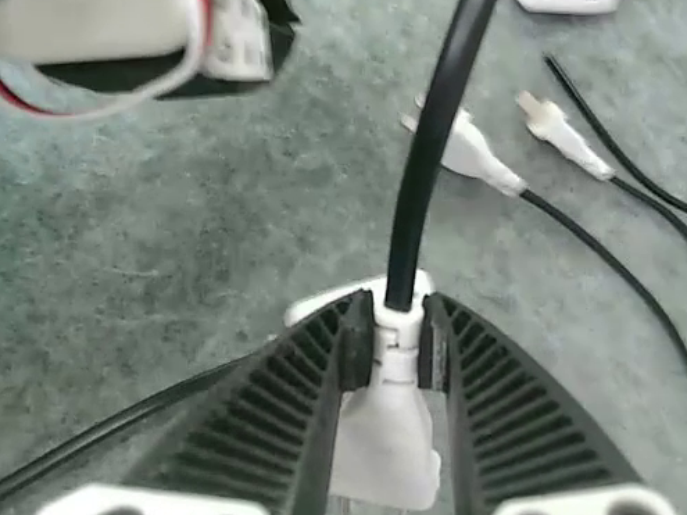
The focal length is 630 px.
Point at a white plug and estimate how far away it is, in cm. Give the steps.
Pixel: (548, 125)
Edges: (520, 96), (604, 179)
Span in pixels = sqrt((604 - 520)^2 + (179 - 96)^2) = 118 px
Actual span ≈ 5.0 cm
Distance from the camera = focal length * actual span / span in pixels = 630 * 5.0 / 118 = 26.7 cm
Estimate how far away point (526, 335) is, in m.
0.250
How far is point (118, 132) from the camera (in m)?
0.218
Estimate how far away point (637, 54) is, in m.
0.296
